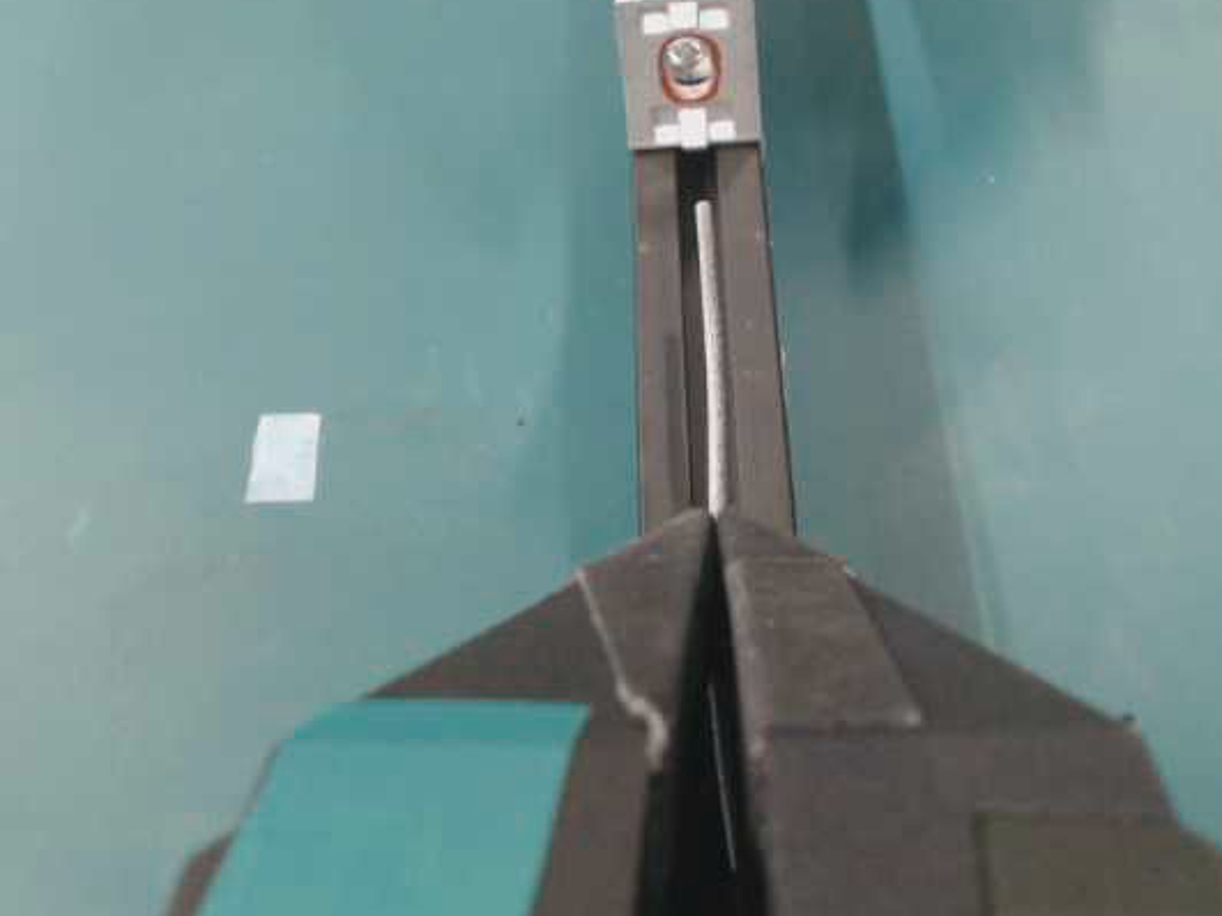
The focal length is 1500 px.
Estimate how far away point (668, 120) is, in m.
0.22
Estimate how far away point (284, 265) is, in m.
0.26
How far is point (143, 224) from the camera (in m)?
0.27
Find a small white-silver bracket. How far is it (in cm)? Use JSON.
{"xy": [686, 33], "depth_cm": 20.9}
